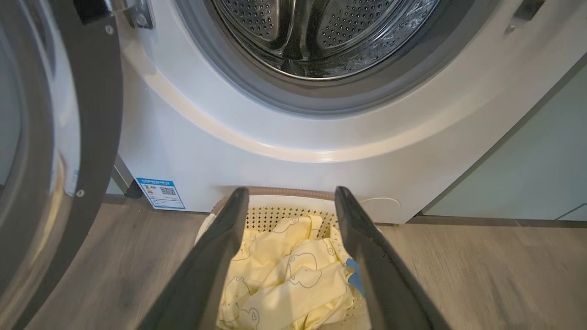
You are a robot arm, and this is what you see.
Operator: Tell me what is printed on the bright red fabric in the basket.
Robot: The fabric in the basket is pale yellow rather than red, and it has a line-drawn pattern on it.
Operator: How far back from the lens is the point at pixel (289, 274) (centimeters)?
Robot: 33.4 centimetres
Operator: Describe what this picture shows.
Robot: A gripper's two dark fingers reach over a basket of pale yellow patterned fabric on a wood-look floor, in front of a white front-loading washing machine with its door open.
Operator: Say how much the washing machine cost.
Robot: The photo doesn't show what the washing machine cost, so I can't tell.
